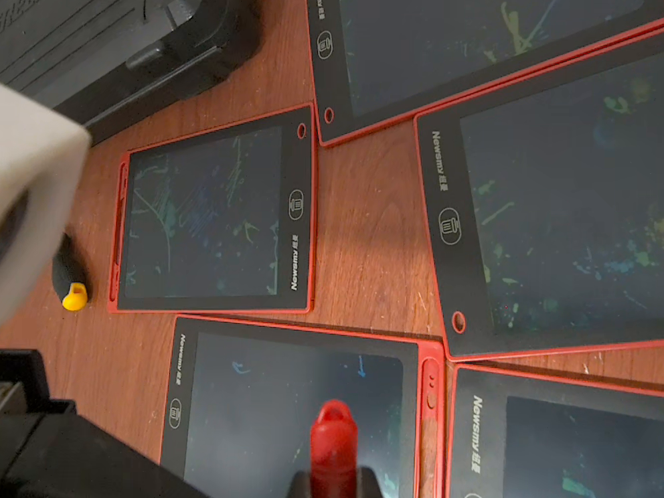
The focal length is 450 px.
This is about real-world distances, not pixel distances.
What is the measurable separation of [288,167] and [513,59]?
0.533 feet

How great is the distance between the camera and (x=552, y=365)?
231 mm

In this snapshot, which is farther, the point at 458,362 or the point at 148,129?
the point at 148,129

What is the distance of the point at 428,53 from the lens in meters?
0.289

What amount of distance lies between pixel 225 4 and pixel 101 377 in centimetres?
31.5

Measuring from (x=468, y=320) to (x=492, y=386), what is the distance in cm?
3.5

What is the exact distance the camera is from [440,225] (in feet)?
0.881

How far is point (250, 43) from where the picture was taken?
0.362m

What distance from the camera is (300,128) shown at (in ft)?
1.089

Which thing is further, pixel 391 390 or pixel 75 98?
pixel 75 98

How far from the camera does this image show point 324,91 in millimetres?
325

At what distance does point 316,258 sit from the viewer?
31.1cm

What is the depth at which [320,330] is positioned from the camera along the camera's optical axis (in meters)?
0.300

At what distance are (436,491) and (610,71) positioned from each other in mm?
232

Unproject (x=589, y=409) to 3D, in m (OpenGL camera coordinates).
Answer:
(0.126, -0.074, -0.219)

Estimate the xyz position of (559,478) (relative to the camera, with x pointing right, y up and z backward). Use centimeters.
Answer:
(11.3, -10.6, -22.2)

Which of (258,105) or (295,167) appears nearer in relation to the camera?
(295,167)

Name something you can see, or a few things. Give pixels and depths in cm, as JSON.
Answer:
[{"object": "screwdriver", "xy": [71, 280], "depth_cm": 43.7}, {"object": "stylus", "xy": [333, 450], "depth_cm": 8.6}]
